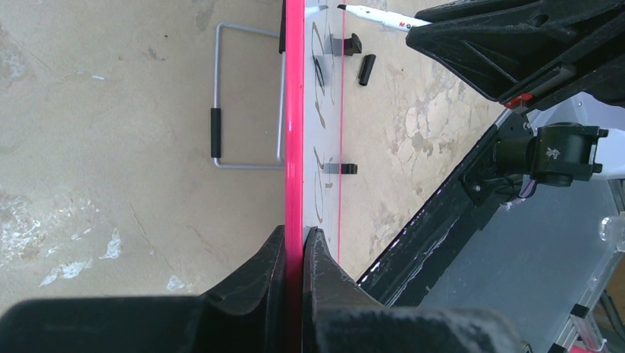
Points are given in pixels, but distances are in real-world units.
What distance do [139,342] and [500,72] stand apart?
0.252 metres

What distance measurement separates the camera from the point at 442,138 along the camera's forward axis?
0.511 metres

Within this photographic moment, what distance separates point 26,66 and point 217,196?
0.196 metres

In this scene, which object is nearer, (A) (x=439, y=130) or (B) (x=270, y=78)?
(B) (x=270, y=78)

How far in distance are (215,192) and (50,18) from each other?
0.679 ft

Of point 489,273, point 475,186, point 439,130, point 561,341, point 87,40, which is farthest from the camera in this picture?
point 561,341

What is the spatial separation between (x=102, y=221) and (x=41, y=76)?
13.5 cm

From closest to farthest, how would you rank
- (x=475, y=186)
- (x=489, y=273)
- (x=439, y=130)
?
(x=439, y=130)
(x=475, y=186)
(x=489, y=273)

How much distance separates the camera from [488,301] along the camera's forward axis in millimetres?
589

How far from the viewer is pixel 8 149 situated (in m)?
0.273

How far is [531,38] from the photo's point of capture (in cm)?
19.1

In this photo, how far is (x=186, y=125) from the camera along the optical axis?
335 mm

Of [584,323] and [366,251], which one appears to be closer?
[366,251]

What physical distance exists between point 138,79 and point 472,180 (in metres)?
0.500

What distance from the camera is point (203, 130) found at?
1.127ft

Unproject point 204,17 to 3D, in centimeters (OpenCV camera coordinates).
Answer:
(-11.1, -16.4, 33.6)

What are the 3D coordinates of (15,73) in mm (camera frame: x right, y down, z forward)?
(-247, -86, 272)

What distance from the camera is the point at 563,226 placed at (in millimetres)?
697

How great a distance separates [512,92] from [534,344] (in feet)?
2.316

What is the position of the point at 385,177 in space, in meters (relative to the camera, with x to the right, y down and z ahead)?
(0.104, 0.002, 0.462)

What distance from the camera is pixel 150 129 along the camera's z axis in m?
0.320

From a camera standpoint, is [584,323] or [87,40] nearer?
[87,40]

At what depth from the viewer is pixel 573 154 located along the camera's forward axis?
17.02 inches
